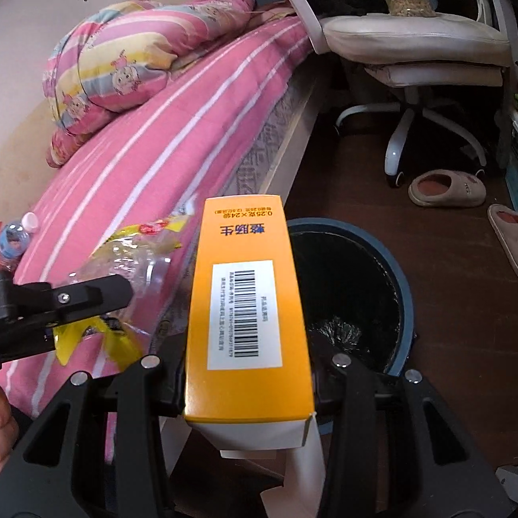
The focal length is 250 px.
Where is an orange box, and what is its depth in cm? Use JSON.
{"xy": [248, 391], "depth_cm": 6.7}
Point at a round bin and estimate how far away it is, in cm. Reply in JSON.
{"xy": [352, 283], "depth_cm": 35.4}
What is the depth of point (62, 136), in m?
0.80
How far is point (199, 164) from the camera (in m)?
0.34
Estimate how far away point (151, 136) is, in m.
0.33
